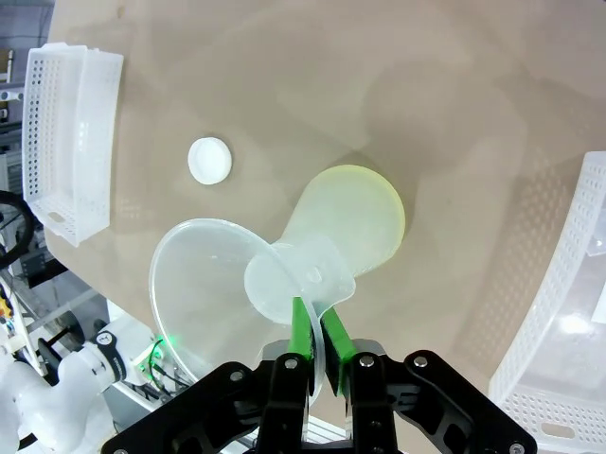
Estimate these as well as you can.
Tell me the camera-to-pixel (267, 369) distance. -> About 10.8 cm from the camera.
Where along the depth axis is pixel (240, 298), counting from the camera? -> Its depth is about 20.0 cm.
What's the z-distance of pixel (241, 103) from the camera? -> Close to 34.4 cm.
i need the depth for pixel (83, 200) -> About 41.7 cm.
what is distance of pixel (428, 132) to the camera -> Estimated at 28.5 cm.
